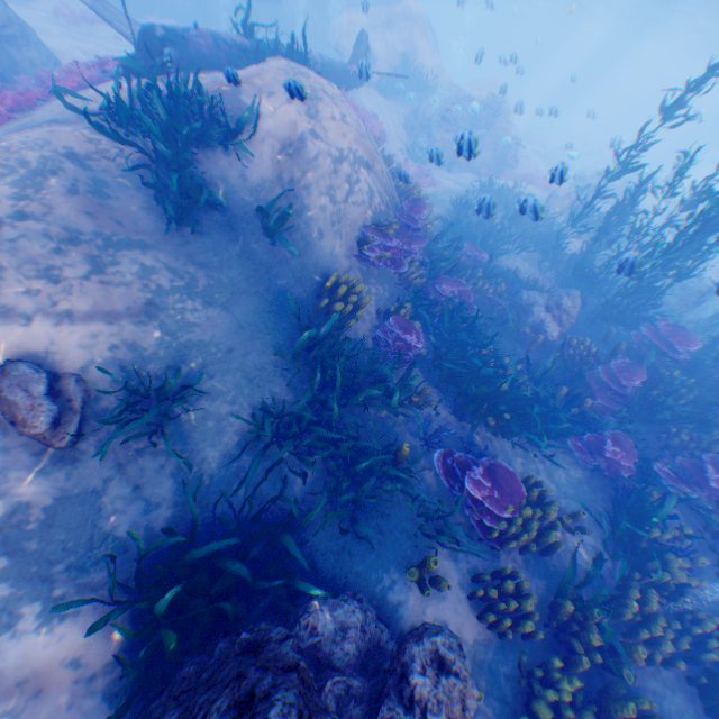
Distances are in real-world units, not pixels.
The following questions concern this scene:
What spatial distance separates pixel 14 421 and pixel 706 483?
11836 mm

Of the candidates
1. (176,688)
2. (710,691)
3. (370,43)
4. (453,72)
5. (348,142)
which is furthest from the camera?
(453,72)

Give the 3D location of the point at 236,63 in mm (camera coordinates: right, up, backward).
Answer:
(-3430, 8254, -10023)

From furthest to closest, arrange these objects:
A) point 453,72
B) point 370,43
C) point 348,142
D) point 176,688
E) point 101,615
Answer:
point 453,72, point 370,43, point 348,142, point 101,615, point 176,688

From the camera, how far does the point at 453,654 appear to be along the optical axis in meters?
3.77

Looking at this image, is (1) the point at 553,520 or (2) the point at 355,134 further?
(2) the point at 355,134

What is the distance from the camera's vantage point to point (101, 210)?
5.90 m

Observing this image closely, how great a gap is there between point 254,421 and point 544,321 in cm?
867

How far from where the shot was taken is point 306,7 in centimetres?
2512

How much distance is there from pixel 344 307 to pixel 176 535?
16.0 ft

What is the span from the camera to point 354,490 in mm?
5824

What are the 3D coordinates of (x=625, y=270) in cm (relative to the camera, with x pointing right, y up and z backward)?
(647, 217, -875)

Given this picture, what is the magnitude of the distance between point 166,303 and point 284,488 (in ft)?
11.7

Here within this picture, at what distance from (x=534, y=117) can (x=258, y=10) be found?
2138 inches

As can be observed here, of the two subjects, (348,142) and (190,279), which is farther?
(348,142)

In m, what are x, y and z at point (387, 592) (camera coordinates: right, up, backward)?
(0.39, -3.29, -5.07)

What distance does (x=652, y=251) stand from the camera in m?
9.64

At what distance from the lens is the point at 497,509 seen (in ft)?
19.0

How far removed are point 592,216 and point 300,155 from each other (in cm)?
1665

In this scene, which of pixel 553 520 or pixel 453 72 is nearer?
pixel 553 520

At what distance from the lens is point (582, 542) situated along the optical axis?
261 inches

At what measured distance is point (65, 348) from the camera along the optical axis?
197 inches

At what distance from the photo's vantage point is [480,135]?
21516 mm
